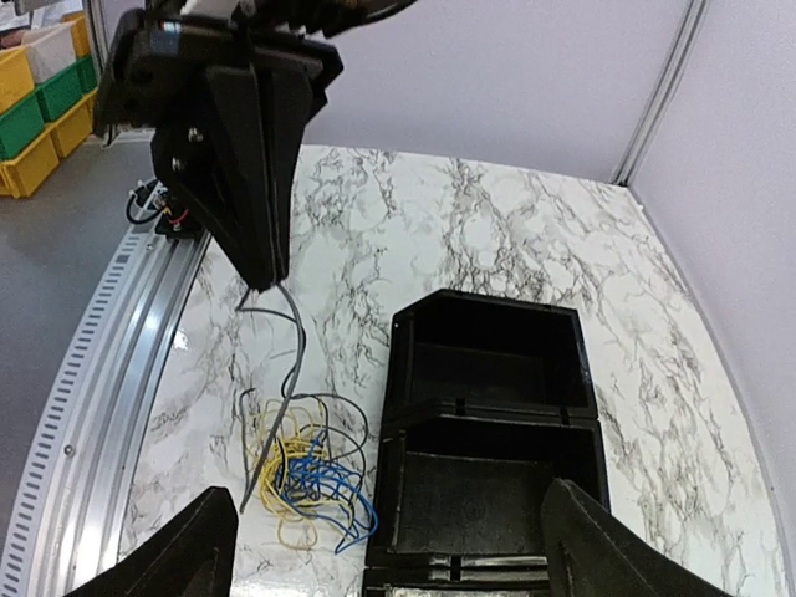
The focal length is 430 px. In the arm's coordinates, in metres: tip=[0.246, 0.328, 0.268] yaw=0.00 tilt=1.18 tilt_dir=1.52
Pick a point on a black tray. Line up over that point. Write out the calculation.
Black tray: pixel (465, 351)
Going straight down, the gripper lands at: (349, 579)
Error right in the image: about 0.115 m
Error up in the image: about 0.227 m
Image right, in the arm's axes = (cos(yaw), sin(yaw)) = (cos(0.00), sin(0.00)) = (1.000, 0.000)
Image up, in the arm's axes = (-sin(yaw), cos(yaw)) = (0.000, 1.000)
Move = error right * image right + error up * image up = 0.115 * (1.000, 0.000) + 0.227 * (0.000, 1.000) = (0.115, 0.227) m
Goal = tip + move = (0.246, 0.328) + (0.115, 0.227) = (0.361, 0.555) m
Distance to move = sqrt(0.115^2 + 0.227^2) = 0.254 m
Lined up before the move (within 0.02 m)? 0.254 >= 0.02, so no
